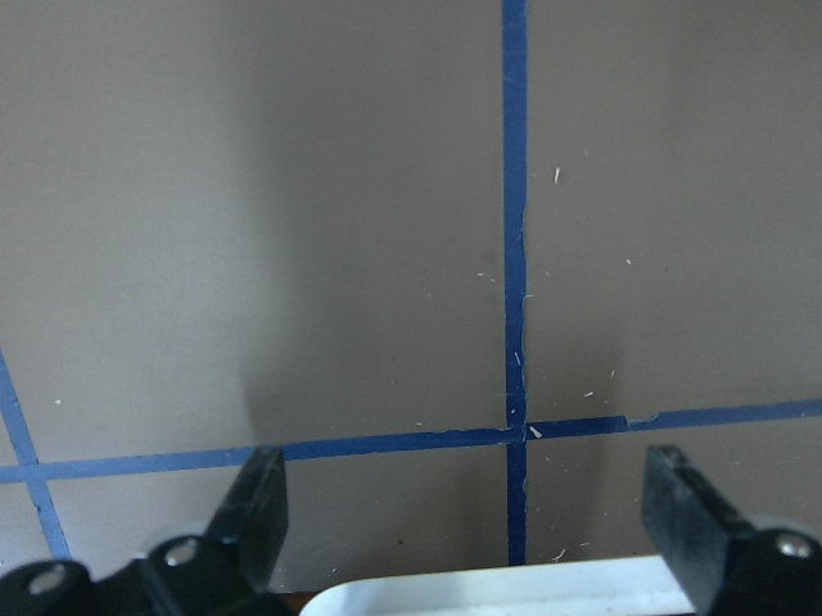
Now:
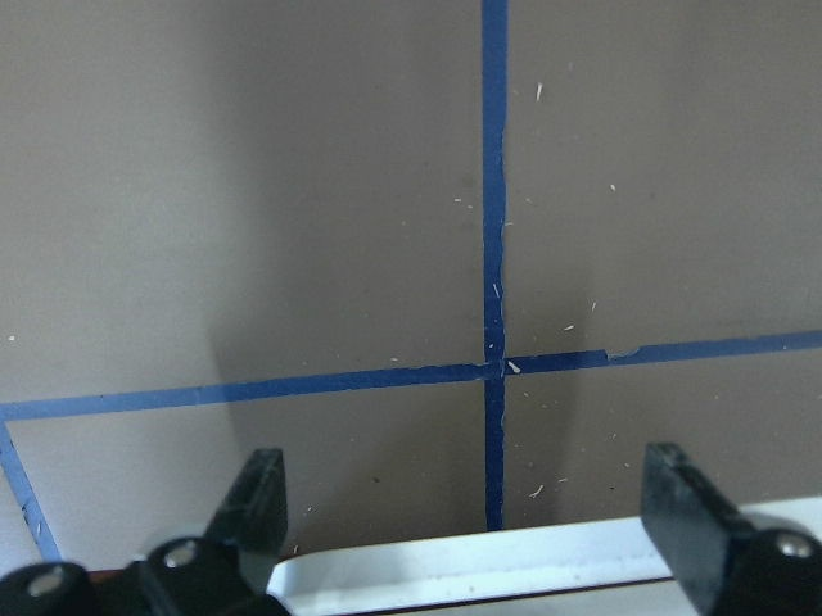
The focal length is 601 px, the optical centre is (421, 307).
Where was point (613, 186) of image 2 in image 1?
[629, 261]
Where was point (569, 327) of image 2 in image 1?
[589, 394]
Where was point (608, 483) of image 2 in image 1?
[630, 547]
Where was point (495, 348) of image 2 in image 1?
[516, 413]
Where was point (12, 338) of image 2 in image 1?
[58, 401]
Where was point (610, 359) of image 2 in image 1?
[630, 425]
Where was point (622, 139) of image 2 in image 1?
[636, 217]
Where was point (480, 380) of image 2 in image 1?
[502, 444]
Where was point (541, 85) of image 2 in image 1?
[559, 169]
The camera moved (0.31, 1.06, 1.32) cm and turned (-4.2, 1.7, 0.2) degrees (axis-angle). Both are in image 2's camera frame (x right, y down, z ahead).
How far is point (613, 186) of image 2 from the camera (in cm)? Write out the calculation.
Same point in image 1: (629, 261)
Lens distortion: small
With the camera's turn undone = (629, 261) rotated by (4.2, -1.7, -0.2) degrees = (611, 216)
Shift in y = 216 − 186 = 30 px
Pixels from centre = 216 − 307 = -91 px
Depth = (focal length × move down − pixels from centre × move ahead) ÷ shift = (601 × 1.06 − (-91) × 1.32) ÷ 30 = (637.06 − (-120.12)) ÷ 30 = 757.18 ÷ 30 = 25.2 cm
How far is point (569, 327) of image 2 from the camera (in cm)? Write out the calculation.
Same point in image 1: (589, 394)
Lens distortion: small
With the camera's turn undone = (589, 394) rotated by (4.2, -1.7, -0.2) degrees = (569, 348)
Shift in y = 348 − 327 = 21 px
Pixels from centre = 348 − 307 = 41 px
Depth = (focal length × move down − pixels from centre × move ahead) ÷ shift = (601 × 1.06 − 41 × 1.32) ÷ 21 = (637.06 − 54.12) ÷ 21 = 582.94 ÷ 21 = 27.8 cm
